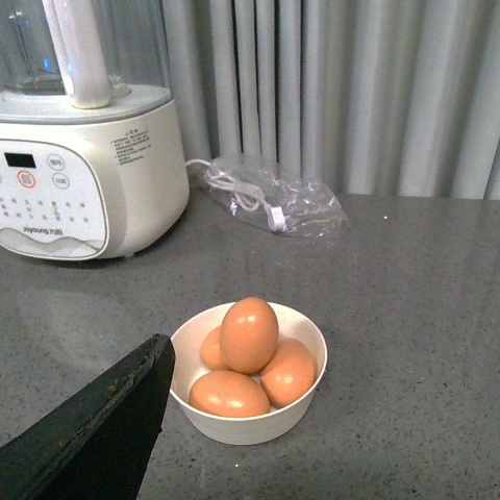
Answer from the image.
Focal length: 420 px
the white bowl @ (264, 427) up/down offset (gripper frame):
down 161 millimetres
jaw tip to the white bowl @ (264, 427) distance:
192 millimetres
